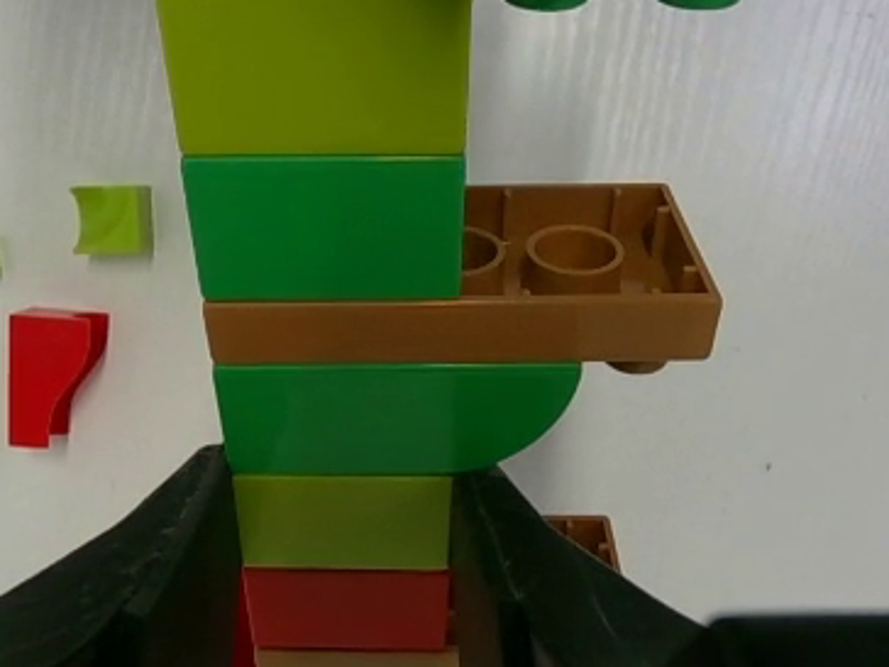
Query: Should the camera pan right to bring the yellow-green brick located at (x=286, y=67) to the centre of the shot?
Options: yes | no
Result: no
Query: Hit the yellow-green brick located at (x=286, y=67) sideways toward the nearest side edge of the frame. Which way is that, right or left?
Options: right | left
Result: left
